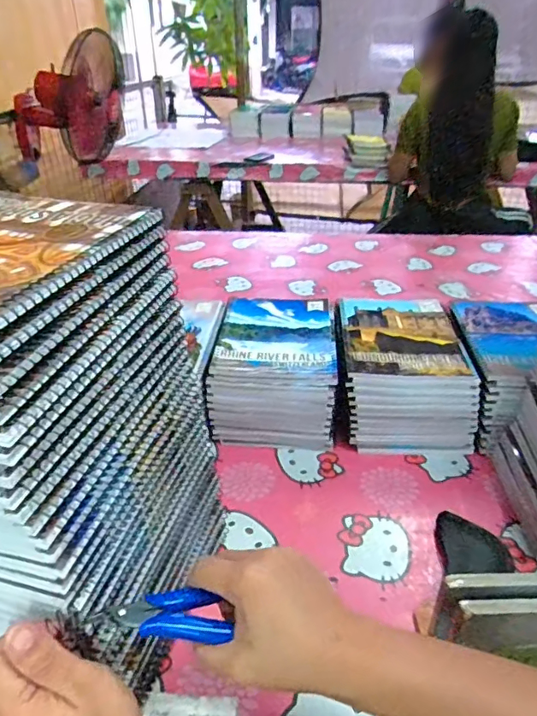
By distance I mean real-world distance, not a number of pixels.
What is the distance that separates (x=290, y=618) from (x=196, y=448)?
0.186 meters

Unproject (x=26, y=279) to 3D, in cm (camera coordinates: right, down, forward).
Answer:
(-12.2, -4.0, 25.3)

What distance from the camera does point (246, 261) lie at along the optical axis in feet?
3.884

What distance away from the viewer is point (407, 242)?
1.315 meters

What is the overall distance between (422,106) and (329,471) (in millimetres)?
1777

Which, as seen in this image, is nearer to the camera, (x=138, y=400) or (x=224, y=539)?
(x=138, y=400)

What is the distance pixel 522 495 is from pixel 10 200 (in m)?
0.566

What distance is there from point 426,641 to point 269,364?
363 mm

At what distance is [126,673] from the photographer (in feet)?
1.200

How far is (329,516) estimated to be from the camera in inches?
22.04

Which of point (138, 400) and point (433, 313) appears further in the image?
point (433, 313)

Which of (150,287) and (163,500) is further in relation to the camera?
(163,500)

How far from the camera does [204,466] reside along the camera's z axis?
47.3cm

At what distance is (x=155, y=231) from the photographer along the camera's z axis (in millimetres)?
354

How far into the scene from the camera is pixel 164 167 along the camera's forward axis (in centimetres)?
218.6

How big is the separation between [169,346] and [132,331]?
55 millimetres

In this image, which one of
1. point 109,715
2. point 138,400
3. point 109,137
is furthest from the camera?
point 109,137

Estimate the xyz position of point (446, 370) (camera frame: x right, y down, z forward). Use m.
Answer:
(0.210, 0.015, 0.587)

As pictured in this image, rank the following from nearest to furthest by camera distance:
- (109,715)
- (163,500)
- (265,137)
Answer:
(109,715) < (163,500) < (265,137)

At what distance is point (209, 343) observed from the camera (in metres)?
0.646

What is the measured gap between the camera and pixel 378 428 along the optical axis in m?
0.622

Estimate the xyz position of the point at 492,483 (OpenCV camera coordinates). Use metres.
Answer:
(0.269, 0.150, 0.597)

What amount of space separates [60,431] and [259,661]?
0.173 meters
